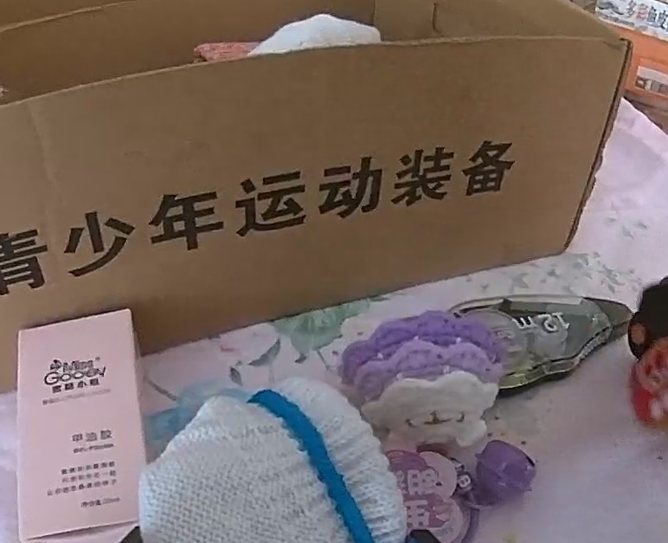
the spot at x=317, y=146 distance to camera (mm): 198
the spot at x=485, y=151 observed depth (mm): 227
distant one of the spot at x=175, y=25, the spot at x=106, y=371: spot at x=175, y=25
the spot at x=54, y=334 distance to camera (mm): 192
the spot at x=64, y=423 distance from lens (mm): 167
